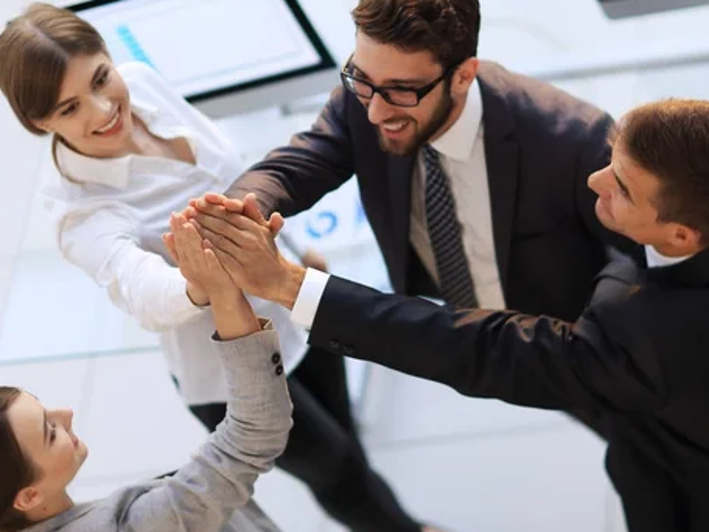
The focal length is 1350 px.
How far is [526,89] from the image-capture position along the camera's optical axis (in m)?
2.34

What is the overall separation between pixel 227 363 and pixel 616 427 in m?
0.66

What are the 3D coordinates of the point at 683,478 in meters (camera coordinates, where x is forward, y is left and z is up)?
(2.19, -0.53, -0.34)

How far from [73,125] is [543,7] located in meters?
2.14

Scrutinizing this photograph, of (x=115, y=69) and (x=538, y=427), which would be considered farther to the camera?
(x=538, y=427)

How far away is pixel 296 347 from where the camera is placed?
104 inches

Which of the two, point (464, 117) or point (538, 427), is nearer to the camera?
point (464, 117)

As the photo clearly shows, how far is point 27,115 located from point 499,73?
0.84 m

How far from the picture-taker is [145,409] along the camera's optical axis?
142 inches

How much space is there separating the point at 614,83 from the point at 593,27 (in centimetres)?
32

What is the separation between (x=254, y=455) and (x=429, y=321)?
1.12ft

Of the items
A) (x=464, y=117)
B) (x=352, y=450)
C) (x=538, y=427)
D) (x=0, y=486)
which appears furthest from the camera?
(x=538, y=427)

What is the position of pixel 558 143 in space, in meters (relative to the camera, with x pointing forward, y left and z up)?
(2.27, -0.34, 0.21)

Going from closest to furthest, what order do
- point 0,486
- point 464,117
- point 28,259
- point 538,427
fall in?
1. point 0,486
2. point 464,117
3. point 538,427
4. point 28,259

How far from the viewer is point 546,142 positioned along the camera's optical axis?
2.27m

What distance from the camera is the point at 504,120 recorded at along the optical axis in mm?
2293

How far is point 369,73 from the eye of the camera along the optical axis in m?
2.22

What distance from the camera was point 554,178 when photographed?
2303 millimetres

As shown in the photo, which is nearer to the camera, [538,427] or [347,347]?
[347,347]

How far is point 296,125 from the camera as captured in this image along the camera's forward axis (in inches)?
151

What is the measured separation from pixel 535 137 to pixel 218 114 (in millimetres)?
1249

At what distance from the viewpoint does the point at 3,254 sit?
4112 mm

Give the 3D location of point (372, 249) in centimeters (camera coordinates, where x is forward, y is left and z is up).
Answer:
(357, -5, 4)
